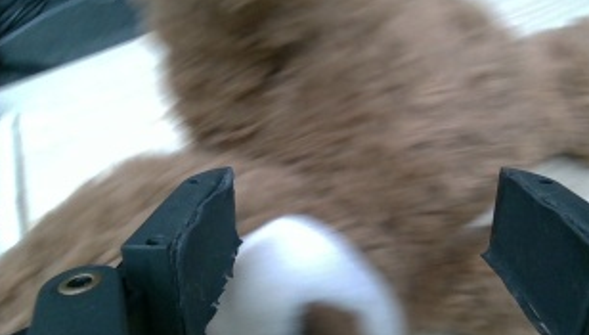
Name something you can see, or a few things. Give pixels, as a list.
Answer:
- bear (385, 90)

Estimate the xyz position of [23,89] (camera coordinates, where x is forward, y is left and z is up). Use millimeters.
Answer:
(361, 222, 65)

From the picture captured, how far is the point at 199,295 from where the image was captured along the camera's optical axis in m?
0.077

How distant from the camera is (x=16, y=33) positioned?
166.8 centimetres

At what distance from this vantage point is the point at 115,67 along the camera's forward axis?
0.360 meters

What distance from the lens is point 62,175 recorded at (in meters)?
0.290

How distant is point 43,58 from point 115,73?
4.677ft

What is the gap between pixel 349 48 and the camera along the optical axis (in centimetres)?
15.3

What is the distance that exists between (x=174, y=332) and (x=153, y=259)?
13 mm

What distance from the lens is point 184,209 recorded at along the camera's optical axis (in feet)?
0.266

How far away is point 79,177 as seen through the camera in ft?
0.942

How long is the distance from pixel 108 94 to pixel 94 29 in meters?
1.478

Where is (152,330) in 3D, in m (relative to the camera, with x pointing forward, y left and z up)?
(0.071, 0.024, -0.027)

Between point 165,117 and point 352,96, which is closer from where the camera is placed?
point 352,96

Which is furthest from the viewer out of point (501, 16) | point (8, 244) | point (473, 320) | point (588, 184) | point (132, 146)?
point (501, 16)

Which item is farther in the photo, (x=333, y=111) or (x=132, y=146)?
(x=132, y=146)

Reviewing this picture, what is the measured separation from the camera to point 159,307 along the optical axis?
2.74 inches

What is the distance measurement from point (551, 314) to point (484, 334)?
116 mm
